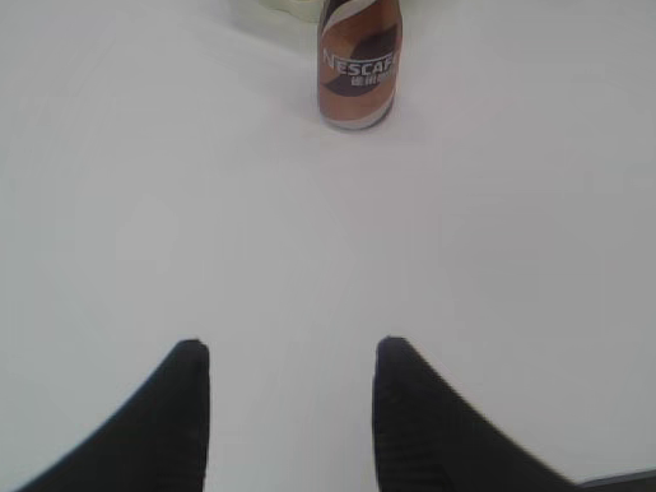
Image-frame vertical shift to point the fingers at the coffee seen at x=357, y=47 = up
the coffee seen at x=357, y=47 horizontal side vs hand = right
the coffee seen at x=357, y=47 along-axis distance ahead of gripper (inches) = 12.6
